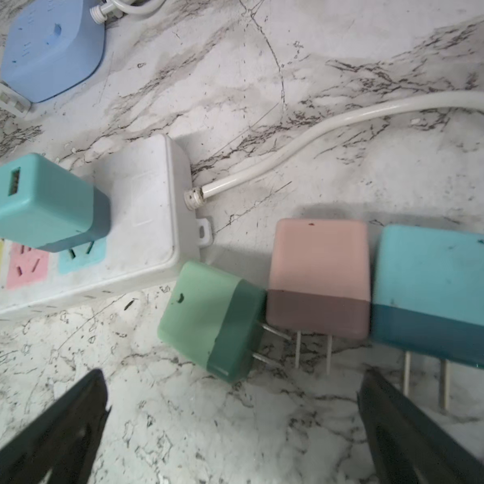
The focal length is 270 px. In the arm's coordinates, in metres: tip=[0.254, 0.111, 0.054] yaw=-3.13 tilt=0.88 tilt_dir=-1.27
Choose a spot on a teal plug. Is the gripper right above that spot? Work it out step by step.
Teal plug: pixel (30, 202)
Where the gripper would land: (268, 376)
Gap right in the image ≈ -0.084 m
Gap up in the image ≈ 0.067 m
Image right, in the arm's axes = (cos(yaw), sin(yaw)) = (cos(-3.13), sin(-3.13)) = (-1.000, -0.012)
Image up, in the arm's axes = (-sin(yaw), cos(yaw)) = (0.012, -1.000)
Move = gap right · image right + gap up · image up = -0.084 · (-1.000, -0.012) + 0.067 · (0.012, -1.000) = (0.085, -0.066) m
New position = tip + move = (0.254, 0.111) + (0.085, -0.066) = (0.339, 0.045) m
Distance to move = √(0.085² + (-0.066)²) = 0.108 m
Lined up (within 0.02 m)? 0.108 ≥ 0.02, so no
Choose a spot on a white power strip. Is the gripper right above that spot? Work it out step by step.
White power strip: pixel (156, 237)
Where the gripper would land: (268, 376)
Gap right in the image ≈ -0.050 m
Gap up in the image ≈ 0.064 m
Image right, in the arm's axes = (cos(yaw), sin(yaw)) = (cos(-3.13), sin(-3.13)) = (-1.000, -0.012)
Image up, in the arm's axes = (-sin(yaw), cos(yaw)) = (0.012, -1.000)
Move = gap right · image right + gap up · image up = -0.050 · (-1.000, -0.012) + 0.064 · (0.012, -1.000) = (0.051, -0.063) m
New position = tip + move = (0.254, 0.111) + (0.051, -0.063) = (0.305, 0.048) m
Distance to move = √(0.051² + (-0.063)²) = 0.081 m
Lined up (within 0.02 m)? 0.081 ≥ 0.02, so no
